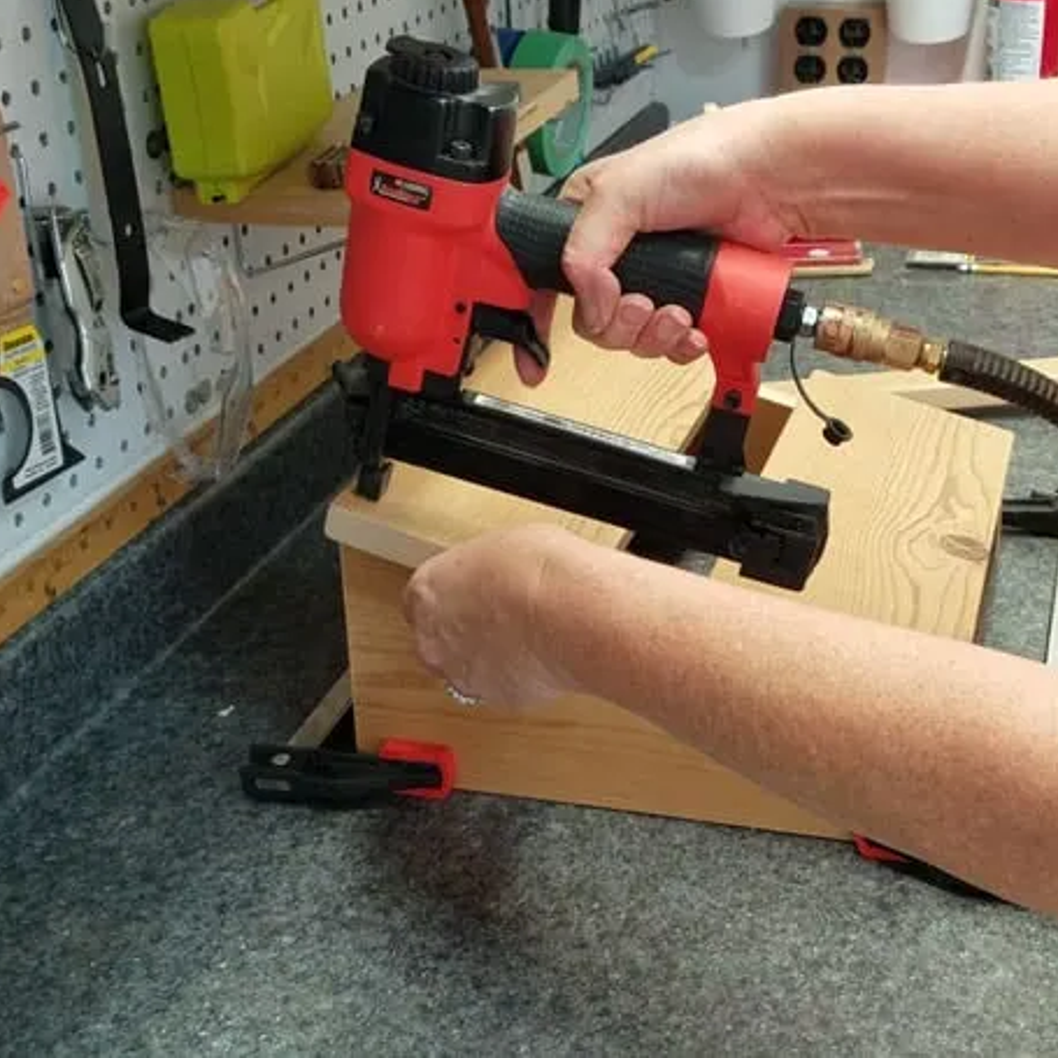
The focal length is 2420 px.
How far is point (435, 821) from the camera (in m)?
1.239
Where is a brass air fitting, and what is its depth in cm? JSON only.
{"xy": [875, 340], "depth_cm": 119.7}
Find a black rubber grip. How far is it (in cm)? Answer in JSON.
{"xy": [633, 268], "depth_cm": 118.6}
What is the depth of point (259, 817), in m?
1.240
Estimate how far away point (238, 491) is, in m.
1.424
